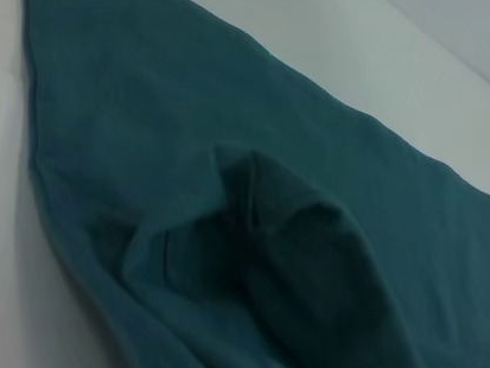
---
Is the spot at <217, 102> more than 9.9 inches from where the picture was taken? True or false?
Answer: True
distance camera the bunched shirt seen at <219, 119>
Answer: 16.9 inches
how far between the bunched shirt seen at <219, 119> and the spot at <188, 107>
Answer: 1.0 inches
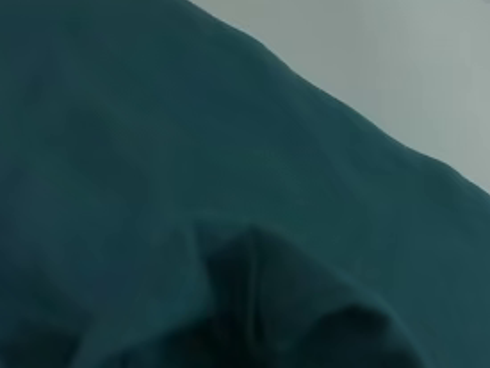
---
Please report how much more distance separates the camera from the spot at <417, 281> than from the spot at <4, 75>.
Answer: 5.0 inches
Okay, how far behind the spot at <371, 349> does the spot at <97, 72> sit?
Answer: 4.2 inches
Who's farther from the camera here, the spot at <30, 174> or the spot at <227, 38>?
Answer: The spot at <227, 38>
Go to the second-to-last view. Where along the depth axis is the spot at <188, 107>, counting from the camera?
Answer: 16.2 inches
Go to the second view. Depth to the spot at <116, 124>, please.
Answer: 15.7 inches
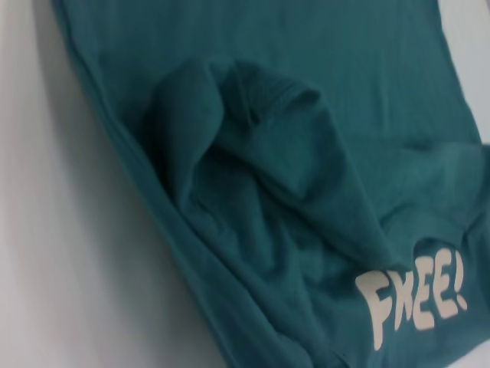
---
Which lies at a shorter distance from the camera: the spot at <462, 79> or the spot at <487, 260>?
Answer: The spot at <487, 260>
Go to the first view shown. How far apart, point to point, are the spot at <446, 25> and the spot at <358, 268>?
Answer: 31.8 inches
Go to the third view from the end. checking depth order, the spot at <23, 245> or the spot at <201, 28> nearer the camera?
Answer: The spot at <23, 245>
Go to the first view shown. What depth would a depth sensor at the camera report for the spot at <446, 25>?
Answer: 41.0 inches
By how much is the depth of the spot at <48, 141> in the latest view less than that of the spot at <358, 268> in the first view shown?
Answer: 3.6 inches
